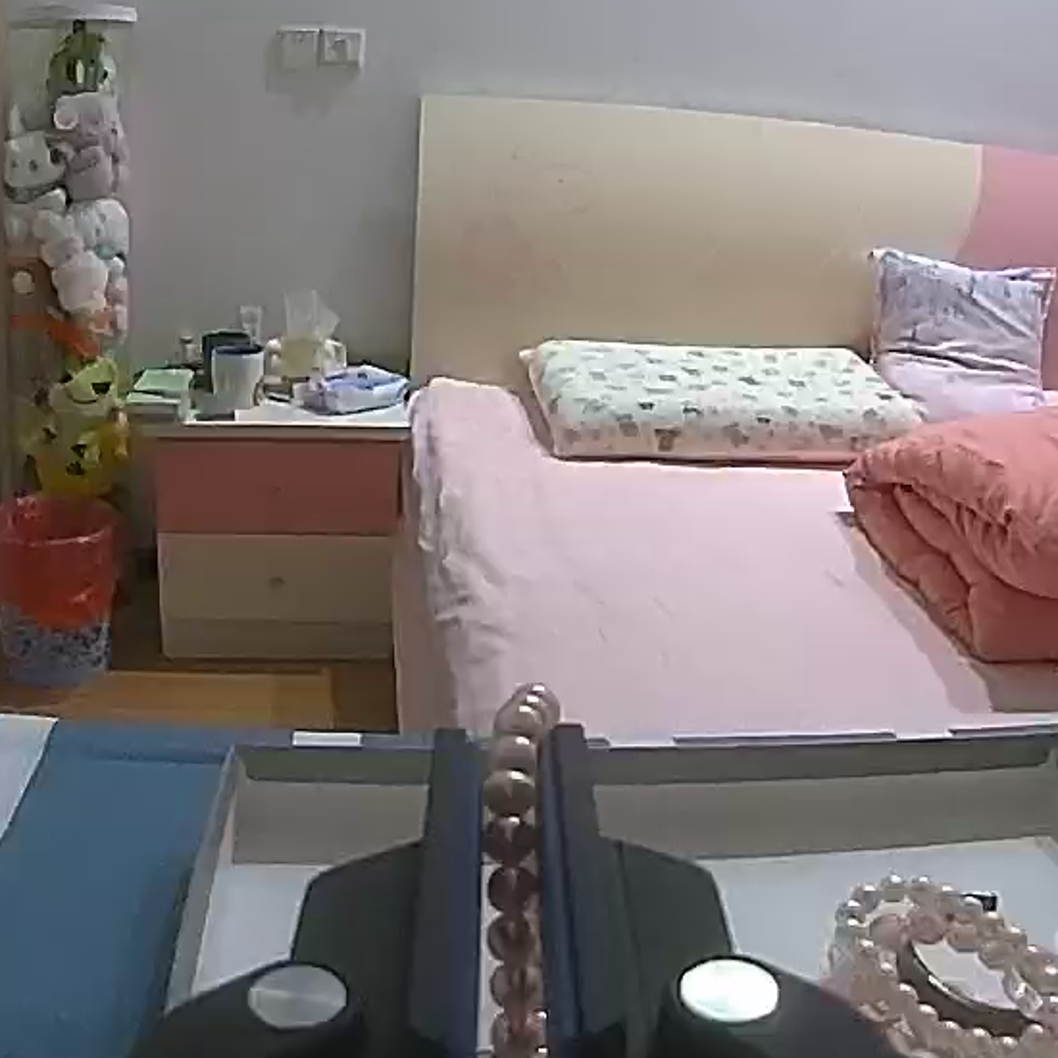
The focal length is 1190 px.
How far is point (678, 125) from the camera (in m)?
2.231
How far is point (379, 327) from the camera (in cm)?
232.3
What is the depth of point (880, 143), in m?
2.276
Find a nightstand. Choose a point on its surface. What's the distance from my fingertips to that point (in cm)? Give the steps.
Where the fingertips would meet: pixel (507, 784), depth ≈ 13.1 cm
Nightstand: pixel (281, 501), depth ≈ 203.7 cm
Forward = object depth − fingertip depth = 203.7 − 13.1 = 190.6 cm
Right of the fingertips ≈ -39.6 cm
Down from the fingertips ≈ 1.0 cm
Total distance = √(forward² + right² + down²) = √(190.6² + (-39.6)² + 1.0²) = 194.7 cm
